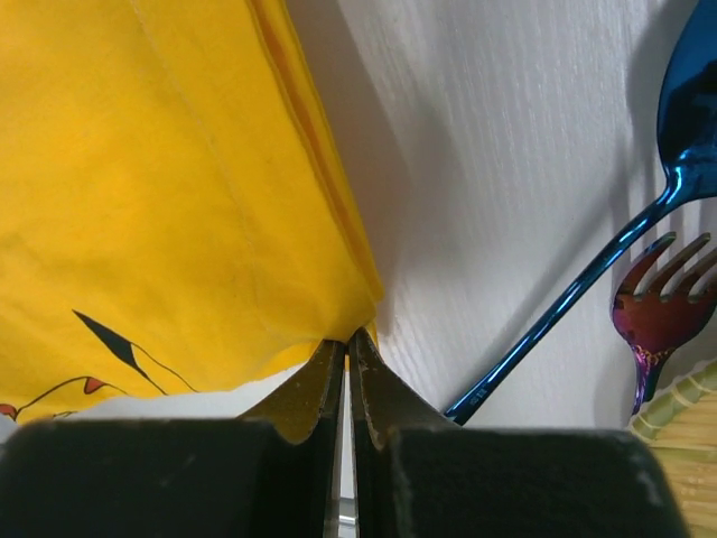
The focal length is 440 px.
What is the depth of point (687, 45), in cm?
9.0
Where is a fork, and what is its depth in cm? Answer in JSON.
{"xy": [655, 322], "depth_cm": 13.4}
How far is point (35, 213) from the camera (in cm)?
15.5
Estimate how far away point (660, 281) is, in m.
0.126
